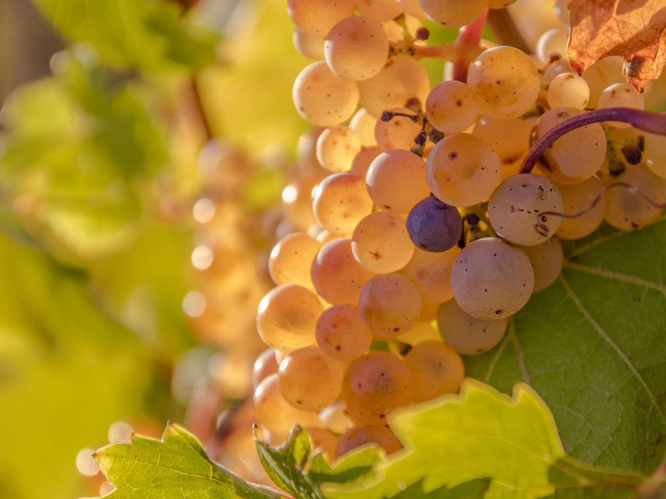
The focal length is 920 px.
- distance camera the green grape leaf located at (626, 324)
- Estimated at 181 millimetres.
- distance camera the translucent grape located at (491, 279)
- Estimated at 165 millimetres.
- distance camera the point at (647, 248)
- Estimated at 185 millimetres.
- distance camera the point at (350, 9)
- Estimated at 187 millimetres.
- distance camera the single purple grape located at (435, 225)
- Estimated at 168 millimetres.
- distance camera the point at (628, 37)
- Estimated at 173 millimetres.
